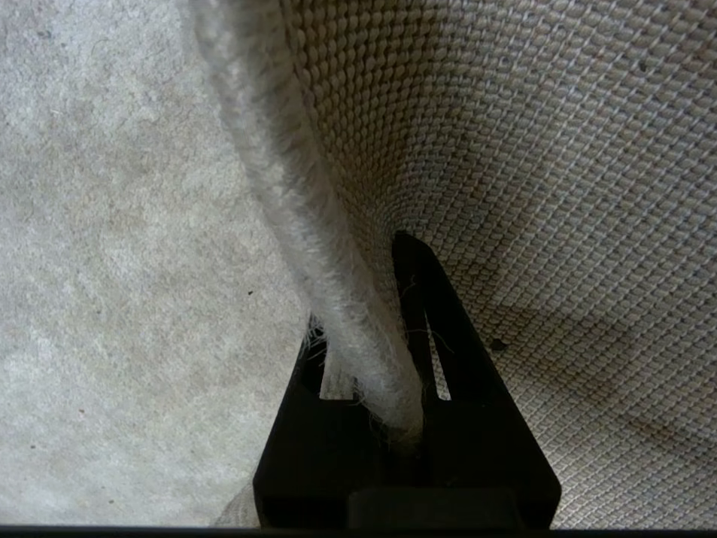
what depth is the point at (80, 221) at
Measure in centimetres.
24.1
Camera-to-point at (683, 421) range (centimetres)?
14.9
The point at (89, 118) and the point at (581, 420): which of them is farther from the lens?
point at (89, 118)
